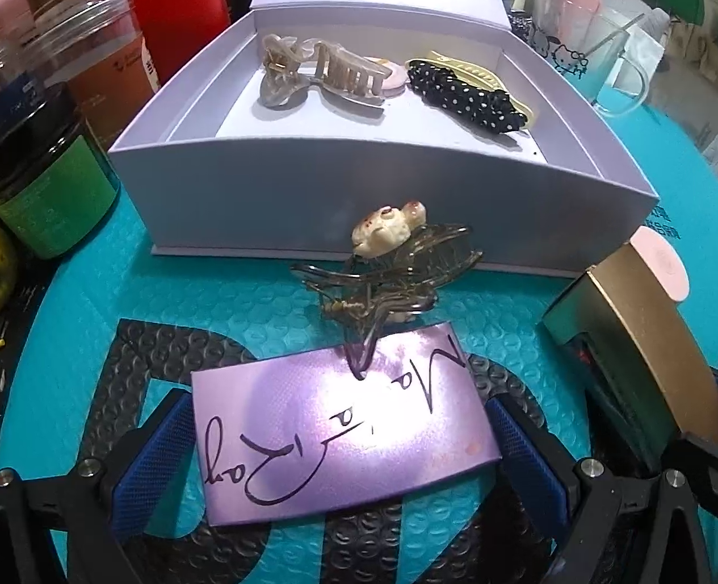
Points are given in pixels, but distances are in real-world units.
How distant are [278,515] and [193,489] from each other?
35 millimetres

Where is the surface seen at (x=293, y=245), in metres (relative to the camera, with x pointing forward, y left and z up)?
(0.137, 0.026, 0.019)

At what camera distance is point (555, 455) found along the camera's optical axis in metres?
0.072

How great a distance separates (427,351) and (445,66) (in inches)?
9.13

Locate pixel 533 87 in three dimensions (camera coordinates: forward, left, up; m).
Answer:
(0.199, -0.130, 0.148)

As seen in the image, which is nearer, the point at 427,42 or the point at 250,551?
the point at 250,551

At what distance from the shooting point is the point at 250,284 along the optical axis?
0.136m

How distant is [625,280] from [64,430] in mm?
224

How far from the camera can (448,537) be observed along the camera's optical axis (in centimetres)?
9.0

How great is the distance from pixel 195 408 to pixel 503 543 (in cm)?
11.2

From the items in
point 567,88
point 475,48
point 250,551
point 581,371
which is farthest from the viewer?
point 475,48

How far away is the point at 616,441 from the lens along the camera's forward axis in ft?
0.349

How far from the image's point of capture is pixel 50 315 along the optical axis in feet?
0.395

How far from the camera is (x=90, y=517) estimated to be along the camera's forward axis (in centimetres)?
4.4

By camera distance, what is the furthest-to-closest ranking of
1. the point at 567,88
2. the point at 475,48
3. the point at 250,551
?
the point at 475,48
the point at 567,88
the point at 250,551

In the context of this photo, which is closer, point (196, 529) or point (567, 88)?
point (196, 529)

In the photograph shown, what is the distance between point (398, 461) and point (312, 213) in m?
0.087

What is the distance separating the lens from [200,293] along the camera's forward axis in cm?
13.2

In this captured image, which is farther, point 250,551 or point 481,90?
point 481,90

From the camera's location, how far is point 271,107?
20.6 cm

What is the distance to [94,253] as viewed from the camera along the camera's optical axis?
0.140 metres

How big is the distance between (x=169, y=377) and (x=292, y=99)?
195mm

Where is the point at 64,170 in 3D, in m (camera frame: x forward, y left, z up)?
(0.113, 0.138, 0.058)
